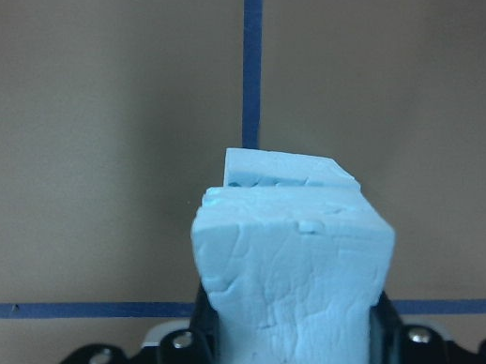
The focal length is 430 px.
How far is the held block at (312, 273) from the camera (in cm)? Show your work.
Real span ≈ 6.1 cm
Opposite edges: (200, 273), (385, 273)
Apparent span = 385 − 200 = 185 px
Depth = focal length × real span / apparent span = 430 × 6.1 / 185 = 14.2 cm
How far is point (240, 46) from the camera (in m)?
0.237
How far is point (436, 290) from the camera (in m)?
0.264
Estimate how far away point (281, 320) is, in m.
0.145
